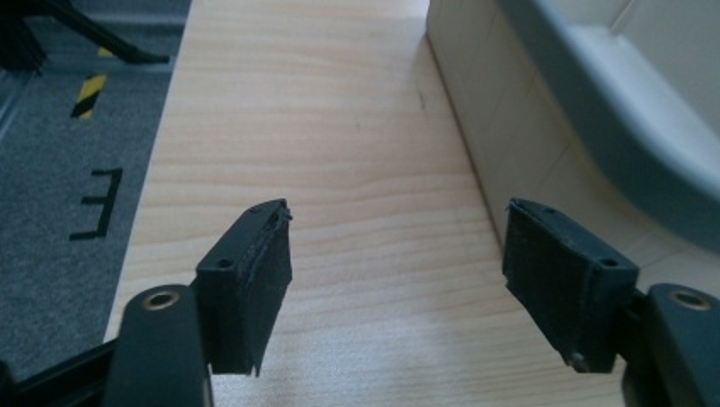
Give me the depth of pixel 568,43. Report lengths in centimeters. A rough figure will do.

Close to 11 centimeters.

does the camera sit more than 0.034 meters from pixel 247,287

yes

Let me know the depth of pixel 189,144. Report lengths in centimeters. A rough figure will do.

The depth is 19 centimeters.

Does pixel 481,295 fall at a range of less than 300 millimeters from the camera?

yes

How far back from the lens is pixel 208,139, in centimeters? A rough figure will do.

Close to 19 centimeters.

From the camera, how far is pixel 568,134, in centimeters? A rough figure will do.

12 centimeters or so.

